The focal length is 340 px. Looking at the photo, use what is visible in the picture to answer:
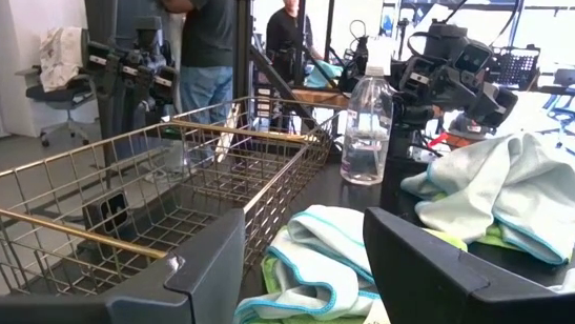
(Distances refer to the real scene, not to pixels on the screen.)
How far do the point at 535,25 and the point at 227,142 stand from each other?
4.51 m

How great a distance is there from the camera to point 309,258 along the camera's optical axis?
311 millimetres

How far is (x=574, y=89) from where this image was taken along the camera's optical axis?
3.87 metres

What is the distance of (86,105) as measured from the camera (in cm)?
364.8

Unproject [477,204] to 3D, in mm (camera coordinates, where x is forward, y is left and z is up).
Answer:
(454, -252, -57)

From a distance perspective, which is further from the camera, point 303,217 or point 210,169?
point 210,169

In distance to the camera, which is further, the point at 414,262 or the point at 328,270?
the point at 328,270

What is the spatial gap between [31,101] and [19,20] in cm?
77.2

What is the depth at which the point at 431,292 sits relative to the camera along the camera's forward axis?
70 millimetres

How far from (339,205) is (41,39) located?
3994 millimetres

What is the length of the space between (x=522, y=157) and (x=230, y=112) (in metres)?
0.56

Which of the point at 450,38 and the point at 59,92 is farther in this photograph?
the point at 59,92

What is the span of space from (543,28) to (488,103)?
4.39 meters

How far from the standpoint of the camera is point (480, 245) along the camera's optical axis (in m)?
0.46

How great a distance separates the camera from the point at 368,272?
314 millimetres

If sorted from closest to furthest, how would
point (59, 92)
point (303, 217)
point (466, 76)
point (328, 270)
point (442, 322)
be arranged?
point (442, 322)
point (328, 270)
point (303, 217)
point (466, 76)
point (59, 92)

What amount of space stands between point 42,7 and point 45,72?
605 millimetres

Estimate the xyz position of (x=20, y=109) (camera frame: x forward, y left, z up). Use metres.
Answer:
(3.497, 2.793, 0.544)

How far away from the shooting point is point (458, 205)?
46.6cm

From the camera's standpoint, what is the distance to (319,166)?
2.321 ft

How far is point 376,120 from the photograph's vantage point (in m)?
0.61

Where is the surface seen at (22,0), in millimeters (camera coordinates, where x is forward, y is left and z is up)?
(3146, 2471, 1504)

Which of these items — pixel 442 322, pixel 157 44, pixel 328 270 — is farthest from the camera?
pixel 157 44
